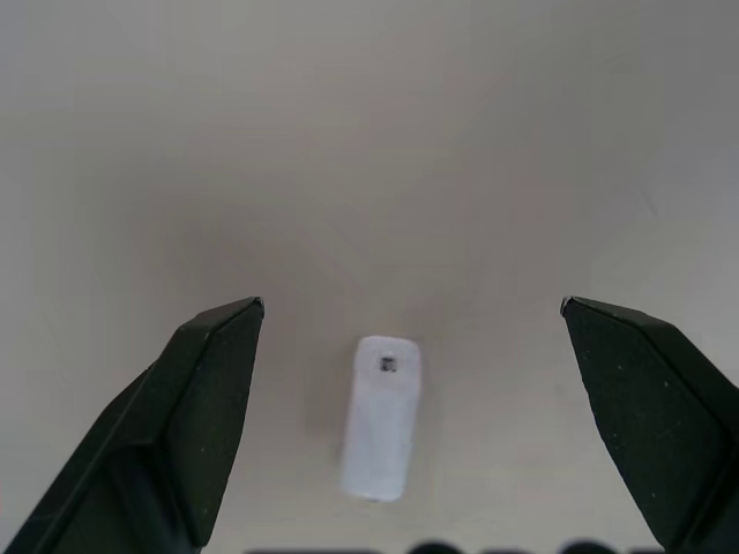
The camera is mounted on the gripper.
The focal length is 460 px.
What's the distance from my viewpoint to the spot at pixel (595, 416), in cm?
9.1cm
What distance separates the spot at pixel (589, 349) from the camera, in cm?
9.3cm
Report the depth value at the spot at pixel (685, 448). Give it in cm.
6.5cm
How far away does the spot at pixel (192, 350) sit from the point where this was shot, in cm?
7.0cm
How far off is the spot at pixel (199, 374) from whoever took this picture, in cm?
6.7cm
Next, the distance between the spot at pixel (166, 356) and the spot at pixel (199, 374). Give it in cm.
0.6cm
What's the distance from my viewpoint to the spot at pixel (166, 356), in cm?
6.9cm
